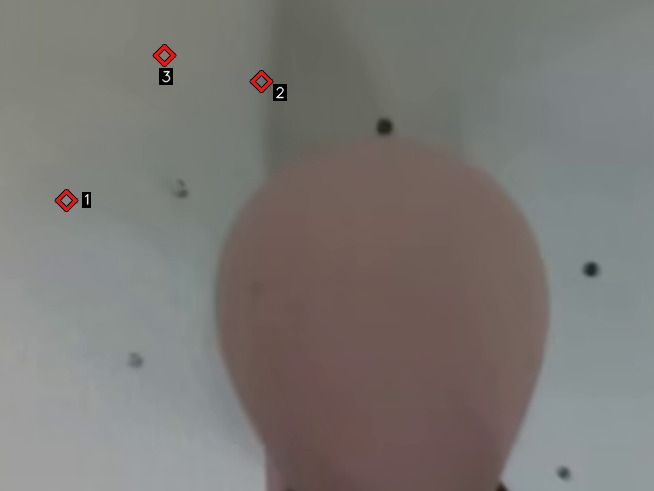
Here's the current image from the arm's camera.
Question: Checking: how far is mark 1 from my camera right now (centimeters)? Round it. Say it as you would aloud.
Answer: Fourteen centimetres.

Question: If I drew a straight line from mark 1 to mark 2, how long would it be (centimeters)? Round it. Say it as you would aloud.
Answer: Four centimetres.

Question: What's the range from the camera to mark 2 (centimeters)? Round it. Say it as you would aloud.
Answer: Thirteen centimetres.

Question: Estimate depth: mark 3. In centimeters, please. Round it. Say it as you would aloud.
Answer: Thirteen centimetres.

